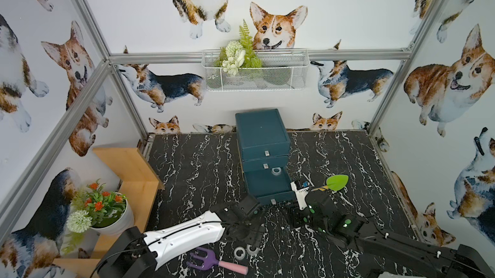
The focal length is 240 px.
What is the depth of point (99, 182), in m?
0.743
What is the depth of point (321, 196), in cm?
64.3
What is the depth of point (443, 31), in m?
0.822
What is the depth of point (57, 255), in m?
0.684
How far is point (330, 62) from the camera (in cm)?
100.0
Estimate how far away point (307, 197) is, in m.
0.668
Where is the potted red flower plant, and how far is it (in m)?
(110, 213), 0.761 m
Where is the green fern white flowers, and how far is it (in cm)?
(235, 55), 80.7 cm
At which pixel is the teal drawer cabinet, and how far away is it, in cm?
(263, 142), 89.3 cm
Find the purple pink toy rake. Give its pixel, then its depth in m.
(211, 260), 0.841 m
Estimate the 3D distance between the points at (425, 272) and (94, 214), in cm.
86.6
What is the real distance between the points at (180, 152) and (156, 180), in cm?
23.8
